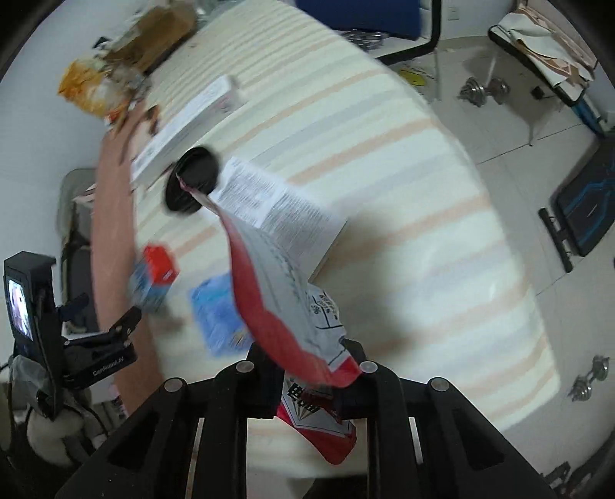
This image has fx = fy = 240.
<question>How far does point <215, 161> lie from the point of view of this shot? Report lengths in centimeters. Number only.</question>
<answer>24.1</answer>
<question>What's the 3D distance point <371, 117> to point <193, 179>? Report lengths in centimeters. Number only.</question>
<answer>21.1</answer>
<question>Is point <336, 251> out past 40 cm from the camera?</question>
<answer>No.</answer>
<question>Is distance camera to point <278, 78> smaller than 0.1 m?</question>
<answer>No.</answer>
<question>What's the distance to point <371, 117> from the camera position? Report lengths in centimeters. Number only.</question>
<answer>18.4</answer>
